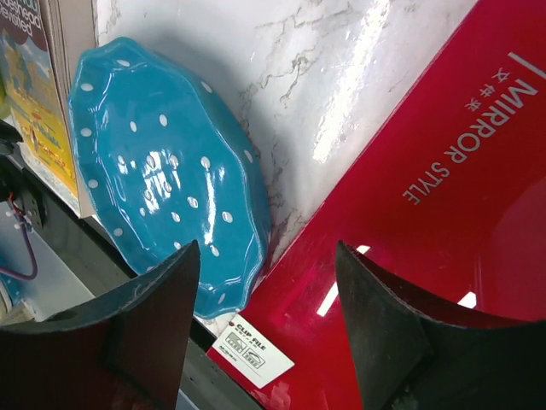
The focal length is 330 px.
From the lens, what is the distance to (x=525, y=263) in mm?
118

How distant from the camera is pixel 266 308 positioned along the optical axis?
0.218 m

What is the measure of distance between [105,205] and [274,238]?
17.3 centimetres

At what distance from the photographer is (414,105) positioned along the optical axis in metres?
0.117

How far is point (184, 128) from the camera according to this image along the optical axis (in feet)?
0.662

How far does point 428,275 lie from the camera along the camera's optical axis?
0.468 ft

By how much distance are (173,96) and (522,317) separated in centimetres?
19.9

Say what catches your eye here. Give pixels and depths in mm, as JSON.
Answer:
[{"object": "red folder", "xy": [444, 196], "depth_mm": 124}]

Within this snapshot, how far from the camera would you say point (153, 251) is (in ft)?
0.954

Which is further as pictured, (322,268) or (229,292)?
(229,292)

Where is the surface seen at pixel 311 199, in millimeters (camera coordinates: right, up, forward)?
(22, 3, 178)

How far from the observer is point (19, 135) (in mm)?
338

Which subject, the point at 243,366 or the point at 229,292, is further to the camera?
the point at 243,366

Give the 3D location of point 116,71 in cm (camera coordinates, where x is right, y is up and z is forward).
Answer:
(-10.2, 8.8, 21.8)

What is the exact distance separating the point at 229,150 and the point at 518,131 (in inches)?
4.57

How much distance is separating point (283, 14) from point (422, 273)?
0.424 feet

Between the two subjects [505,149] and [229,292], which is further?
[229,292]

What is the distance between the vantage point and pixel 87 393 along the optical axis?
6.4cm
